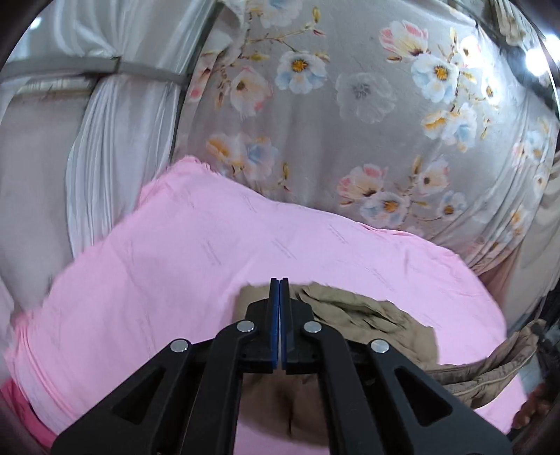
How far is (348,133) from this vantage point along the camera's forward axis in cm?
65.7

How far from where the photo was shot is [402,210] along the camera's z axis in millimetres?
815

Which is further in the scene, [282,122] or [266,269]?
[282,122]

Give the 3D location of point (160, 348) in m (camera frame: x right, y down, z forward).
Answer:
(-0.209, 0.214, 0.291)

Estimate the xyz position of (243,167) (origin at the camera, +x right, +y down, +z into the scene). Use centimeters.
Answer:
(-14.1, -23.2, 80.2)

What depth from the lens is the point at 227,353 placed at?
6.3 cm

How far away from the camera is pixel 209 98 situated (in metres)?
0.641

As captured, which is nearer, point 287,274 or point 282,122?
point 287,274

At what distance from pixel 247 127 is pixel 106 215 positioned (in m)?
0.538

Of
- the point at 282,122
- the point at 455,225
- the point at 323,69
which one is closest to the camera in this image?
the point at 323,69

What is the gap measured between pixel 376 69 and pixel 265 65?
362 millimetres

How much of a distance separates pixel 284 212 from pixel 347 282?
0.351 metres

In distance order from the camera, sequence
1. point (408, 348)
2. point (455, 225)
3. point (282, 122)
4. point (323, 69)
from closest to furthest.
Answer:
point (408, 348) → point (323, 69) → point (282, 122) → point (455, 225)

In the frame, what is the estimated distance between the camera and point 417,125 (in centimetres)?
58.4

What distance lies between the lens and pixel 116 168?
421 mm

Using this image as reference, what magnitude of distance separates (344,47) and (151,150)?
2.288 feet

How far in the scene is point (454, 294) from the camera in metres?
0.637

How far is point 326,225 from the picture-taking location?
2.581 feet

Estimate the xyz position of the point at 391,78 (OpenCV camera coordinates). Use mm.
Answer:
(366, -484, 506)

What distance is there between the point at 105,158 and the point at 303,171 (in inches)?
25.42

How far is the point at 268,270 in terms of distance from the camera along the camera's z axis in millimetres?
550

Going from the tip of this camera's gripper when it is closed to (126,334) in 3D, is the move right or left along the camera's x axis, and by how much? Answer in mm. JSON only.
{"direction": "left", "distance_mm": 279}

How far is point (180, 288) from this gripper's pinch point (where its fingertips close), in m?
0.374

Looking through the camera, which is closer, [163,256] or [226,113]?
[163,256]

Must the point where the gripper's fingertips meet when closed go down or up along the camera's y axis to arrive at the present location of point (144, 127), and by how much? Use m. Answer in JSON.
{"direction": "up", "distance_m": 0.322}

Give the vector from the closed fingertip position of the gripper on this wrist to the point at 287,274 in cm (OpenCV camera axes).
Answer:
(2.1, 9.1, 42.9)

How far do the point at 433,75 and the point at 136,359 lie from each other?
3.595ft
